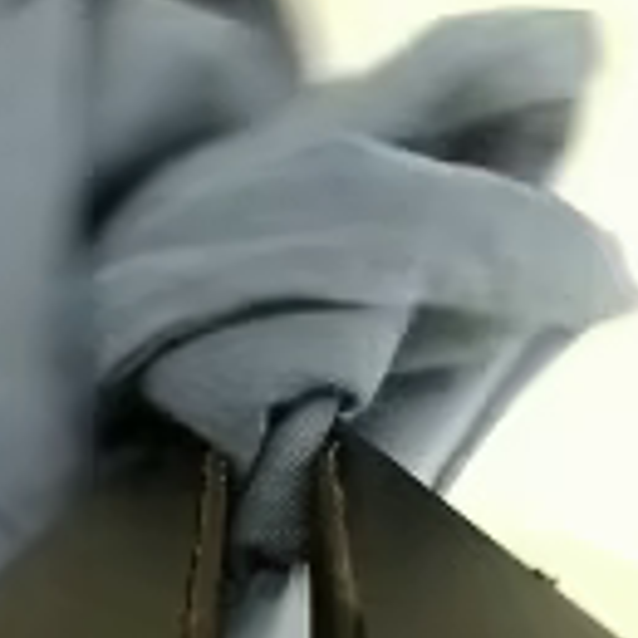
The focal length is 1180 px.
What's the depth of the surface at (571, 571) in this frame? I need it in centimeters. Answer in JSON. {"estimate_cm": 34.7}
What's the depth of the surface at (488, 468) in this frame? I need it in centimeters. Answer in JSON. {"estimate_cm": 32.7}
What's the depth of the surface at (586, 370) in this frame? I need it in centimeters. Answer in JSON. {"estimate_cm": 32.6}
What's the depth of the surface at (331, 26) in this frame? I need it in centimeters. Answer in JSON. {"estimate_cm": 26.6}
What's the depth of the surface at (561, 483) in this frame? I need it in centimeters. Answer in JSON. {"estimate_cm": 33.7}
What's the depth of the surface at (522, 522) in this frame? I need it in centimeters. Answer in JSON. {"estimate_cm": 33.6}
